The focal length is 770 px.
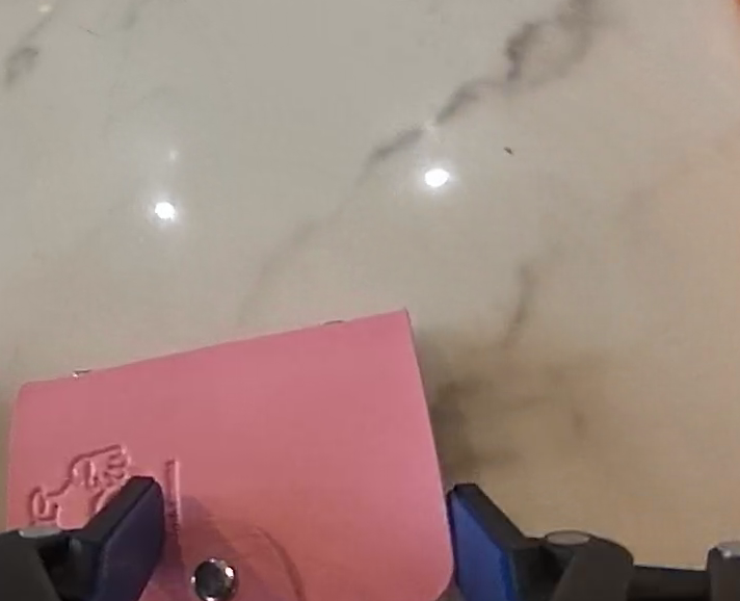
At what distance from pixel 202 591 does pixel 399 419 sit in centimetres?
5.0

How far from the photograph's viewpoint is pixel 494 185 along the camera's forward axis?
0.217 m

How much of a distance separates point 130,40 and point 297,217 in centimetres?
10.8

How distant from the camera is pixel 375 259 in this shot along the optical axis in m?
0.211

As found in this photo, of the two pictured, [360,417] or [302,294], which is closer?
[360,417]

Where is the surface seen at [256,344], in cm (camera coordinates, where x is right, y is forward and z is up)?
(-2.3, 16.0, -0.9)

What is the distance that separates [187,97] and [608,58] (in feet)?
0.453

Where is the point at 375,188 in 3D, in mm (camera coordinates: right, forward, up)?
(2, 221, 32)

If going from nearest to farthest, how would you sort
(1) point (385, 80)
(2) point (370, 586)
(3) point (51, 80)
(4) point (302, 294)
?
(2) point (370, 586)
(4) point (302, 294)
(1) point (385, 80)
(3) point (51, 80)

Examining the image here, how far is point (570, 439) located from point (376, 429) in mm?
59

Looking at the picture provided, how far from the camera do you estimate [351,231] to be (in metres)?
0.215

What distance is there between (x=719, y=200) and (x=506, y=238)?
0.065m

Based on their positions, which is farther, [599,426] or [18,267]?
[18,267]

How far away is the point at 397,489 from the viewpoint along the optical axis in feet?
0.467

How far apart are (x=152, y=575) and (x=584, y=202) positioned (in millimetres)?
148

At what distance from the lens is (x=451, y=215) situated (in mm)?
215

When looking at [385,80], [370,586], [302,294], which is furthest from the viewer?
[385,80]

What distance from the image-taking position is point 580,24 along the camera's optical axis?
0.243 m

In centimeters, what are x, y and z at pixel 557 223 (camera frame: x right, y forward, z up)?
(5.2, 20.9, 2.1)

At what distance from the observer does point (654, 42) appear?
0.237 meters

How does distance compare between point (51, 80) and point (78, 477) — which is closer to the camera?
point (78, 477)

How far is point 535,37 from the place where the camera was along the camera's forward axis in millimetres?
242

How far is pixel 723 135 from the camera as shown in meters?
0.217
